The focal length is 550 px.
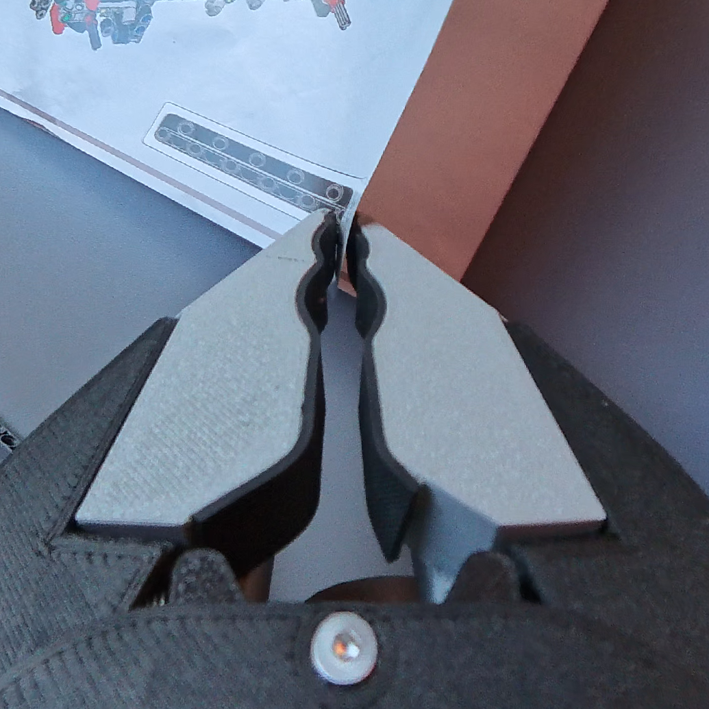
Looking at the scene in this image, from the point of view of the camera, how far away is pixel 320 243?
116 mm

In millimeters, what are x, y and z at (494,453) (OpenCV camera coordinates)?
(18, 12, 76)

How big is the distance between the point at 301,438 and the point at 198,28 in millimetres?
182

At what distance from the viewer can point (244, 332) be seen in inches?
3.67

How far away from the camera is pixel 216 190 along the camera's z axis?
187mm

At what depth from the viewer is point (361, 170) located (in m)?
0.172

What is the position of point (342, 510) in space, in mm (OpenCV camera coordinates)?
(-4, 46, 183)

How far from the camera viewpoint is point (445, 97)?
172mm

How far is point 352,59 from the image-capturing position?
177 mm

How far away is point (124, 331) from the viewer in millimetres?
199

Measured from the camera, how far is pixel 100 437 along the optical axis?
76 mm

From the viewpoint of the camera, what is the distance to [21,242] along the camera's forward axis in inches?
8.20

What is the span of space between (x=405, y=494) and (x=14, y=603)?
4.4 centimetres

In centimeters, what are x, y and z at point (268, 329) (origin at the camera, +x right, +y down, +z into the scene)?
(-1.5, -0.5, 9.4)
